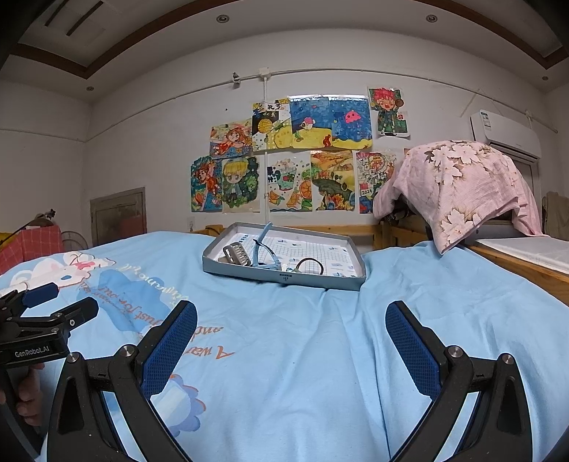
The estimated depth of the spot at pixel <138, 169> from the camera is 1.5 meters.
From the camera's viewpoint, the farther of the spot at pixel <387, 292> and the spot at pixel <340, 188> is the spot at pixel <340, 188>.
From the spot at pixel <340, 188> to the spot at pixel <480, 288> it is 1.1 meters.
